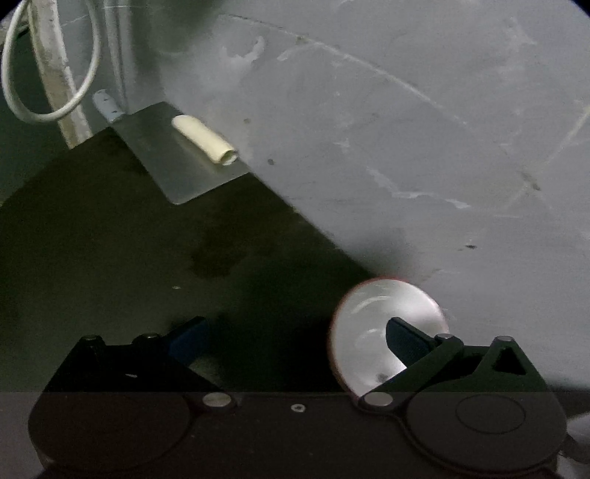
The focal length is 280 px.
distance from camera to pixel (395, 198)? About 163 mm.
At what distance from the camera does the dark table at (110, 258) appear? About 190 mm.
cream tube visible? Yes.
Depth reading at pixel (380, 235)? About 191 mm.
